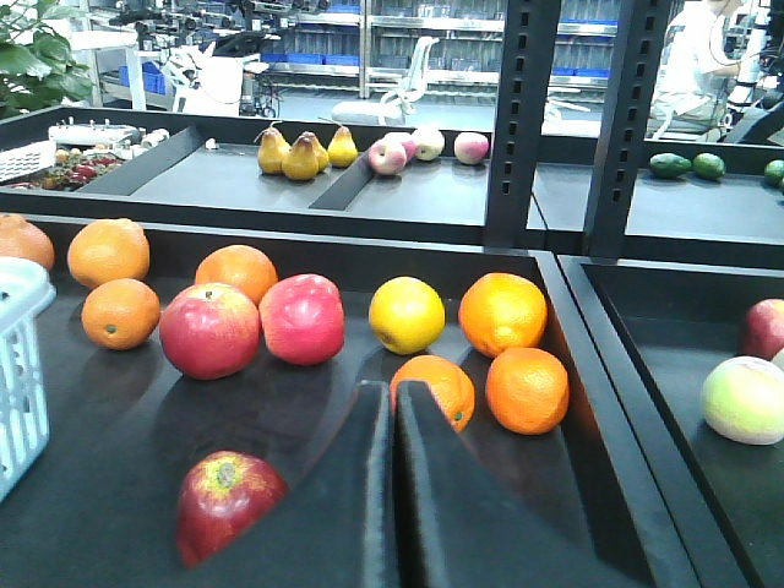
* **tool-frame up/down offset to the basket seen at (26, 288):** 3.8 inches down
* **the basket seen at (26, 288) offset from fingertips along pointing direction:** 12.2 inches
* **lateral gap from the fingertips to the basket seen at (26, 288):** 10.3 inches left
